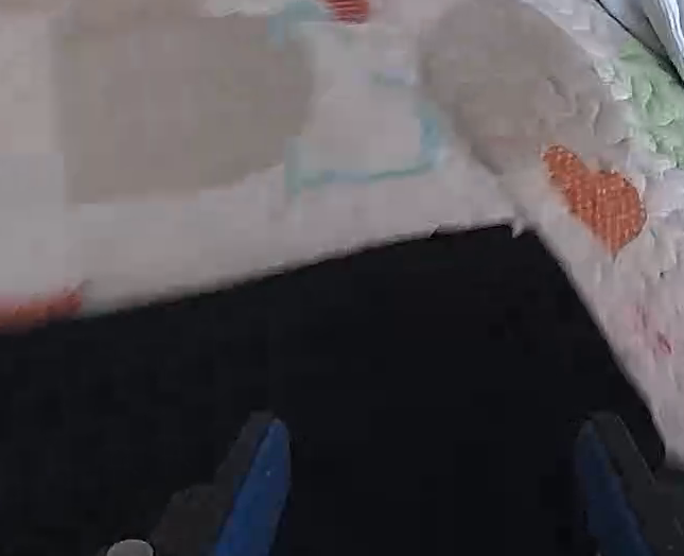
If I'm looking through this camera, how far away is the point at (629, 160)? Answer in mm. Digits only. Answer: 347
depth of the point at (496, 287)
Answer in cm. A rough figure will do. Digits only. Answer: 29
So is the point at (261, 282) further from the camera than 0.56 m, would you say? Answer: nope
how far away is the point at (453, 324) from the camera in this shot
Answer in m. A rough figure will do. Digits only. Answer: 0.27
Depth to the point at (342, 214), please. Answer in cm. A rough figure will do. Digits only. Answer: 29
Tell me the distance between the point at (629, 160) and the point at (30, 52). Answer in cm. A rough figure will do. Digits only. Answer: 33
